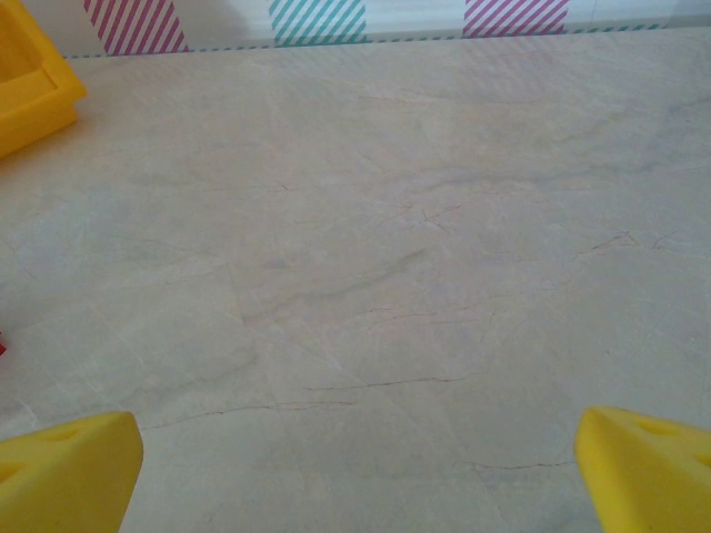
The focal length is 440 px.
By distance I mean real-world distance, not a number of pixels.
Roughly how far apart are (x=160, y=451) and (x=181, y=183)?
0.544 feet

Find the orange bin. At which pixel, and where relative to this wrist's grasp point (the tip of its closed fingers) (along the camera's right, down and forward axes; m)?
(28, 78), offset (-0.215, -0.161, 0.194)

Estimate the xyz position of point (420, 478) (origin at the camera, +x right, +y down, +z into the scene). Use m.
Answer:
(0.025, 0.074, 0.152)

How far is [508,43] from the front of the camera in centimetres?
36.1

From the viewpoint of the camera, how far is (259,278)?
0.217 m

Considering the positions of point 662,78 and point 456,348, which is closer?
point 456,348

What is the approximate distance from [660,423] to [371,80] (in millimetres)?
313

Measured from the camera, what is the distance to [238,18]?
1.310 ft

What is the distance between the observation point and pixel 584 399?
0.165 meters

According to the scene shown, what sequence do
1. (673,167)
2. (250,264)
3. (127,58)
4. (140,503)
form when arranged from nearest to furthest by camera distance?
(140,503), (250,264), (673,167), (127,58)

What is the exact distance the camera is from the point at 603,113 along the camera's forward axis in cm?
28.6

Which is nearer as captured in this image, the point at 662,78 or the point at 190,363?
the point at 190,363

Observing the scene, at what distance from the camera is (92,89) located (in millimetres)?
367

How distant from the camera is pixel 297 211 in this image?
24.6 cm

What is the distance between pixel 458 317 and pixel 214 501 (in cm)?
12.0

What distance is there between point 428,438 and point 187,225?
0.563 feet

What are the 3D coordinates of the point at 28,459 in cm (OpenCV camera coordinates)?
(-5.2, 3.1, 7.0)

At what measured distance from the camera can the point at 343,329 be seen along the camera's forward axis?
0.194m
